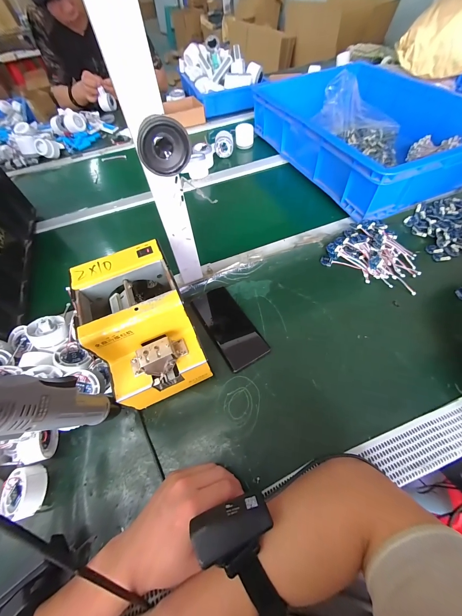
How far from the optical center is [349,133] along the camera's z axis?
647 millimetres

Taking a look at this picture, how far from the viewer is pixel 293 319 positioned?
1.378ft

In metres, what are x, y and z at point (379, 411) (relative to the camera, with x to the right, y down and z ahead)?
(0.215, 0.150, 0.335)

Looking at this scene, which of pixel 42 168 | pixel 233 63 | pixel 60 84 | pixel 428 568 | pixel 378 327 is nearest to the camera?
pixel 428 568

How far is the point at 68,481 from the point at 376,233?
66.9 cm

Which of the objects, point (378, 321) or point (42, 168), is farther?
point (42, 168)

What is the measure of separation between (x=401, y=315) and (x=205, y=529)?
43.2 centimetres

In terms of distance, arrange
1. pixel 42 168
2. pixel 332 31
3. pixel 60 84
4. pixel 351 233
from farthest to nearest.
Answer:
pixel 332 31, pixel 60 84, pixel 42 168, pixel 351 233

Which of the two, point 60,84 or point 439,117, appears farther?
point 60,84

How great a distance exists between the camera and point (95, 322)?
0.881 ft

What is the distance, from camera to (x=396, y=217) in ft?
1.737

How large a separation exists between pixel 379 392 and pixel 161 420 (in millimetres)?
332

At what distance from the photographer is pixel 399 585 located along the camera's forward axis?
177mm

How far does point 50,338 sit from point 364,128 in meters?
0.901

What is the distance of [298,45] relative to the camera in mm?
1728

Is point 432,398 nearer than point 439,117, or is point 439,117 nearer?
point 432,398

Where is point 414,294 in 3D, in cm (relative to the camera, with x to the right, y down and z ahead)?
(34.1, -2.5, 42.9)

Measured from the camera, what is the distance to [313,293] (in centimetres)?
44.7

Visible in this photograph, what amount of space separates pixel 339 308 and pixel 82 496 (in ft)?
1.568

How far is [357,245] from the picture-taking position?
47.1 centimetres

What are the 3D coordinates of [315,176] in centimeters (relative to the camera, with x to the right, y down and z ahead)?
(22.4, -34.6, 60.8)

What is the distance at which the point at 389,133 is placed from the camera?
24.99 inches

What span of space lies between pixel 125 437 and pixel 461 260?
2.256 ft
